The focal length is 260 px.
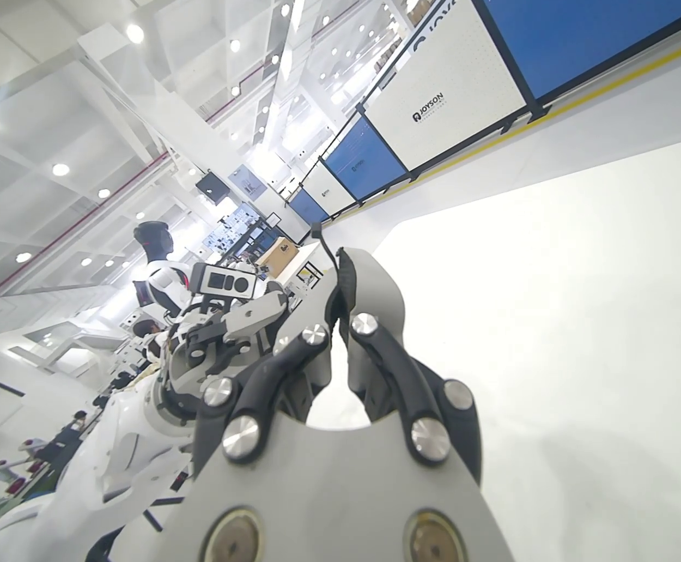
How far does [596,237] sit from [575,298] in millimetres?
83

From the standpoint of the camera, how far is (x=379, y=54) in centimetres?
523.4

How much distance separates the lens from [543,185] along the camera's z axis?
37.3cm

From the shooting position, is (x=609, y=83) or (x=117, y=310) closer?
(x=609, y=83)

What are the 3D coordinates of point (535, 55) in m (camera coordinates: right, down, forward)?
(1.277, -1.471, 1.495)

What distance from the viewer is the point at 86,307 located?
503.0 cm

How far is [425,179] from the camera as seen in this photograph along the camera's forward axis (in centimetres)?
266.7

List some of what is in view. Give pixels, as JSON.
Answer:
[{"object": "thin black zip tie", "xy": [324, 242]}]

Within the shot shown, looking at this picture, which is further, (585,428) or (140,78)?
(140,78)

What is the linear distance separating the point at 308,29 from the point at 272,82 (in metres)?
1.152

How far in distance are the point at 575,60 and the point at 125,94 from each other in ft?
14.253

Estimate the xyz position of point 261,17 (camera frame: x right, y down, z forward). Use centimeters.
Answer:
(-130.0, -441.1, 389.2)

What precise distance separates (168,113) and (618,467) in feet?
15.518

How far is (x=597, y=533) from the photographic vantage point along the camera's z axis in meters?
0.147

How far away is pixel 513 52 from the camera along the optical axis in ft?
5.066

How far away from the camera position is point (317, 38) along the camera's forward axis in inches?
191.11

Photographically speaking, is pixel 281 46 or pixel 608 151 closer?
pixel 608 151

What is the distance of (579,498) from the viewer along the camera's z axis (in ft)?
0.528
